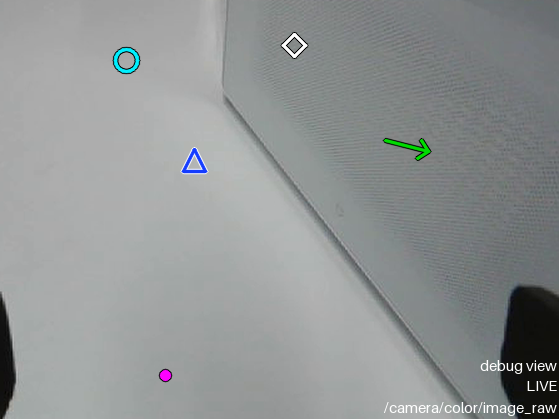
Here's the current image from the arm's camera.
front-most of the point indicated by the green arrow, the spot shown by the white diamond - the point indicated by the green arrow
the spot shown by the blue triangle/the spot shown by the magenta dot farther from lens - the spot shown by the blue triangle
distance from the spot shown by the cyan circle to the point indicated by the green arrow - 13.3 inches
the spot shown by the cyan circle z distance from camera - 21.9 inches
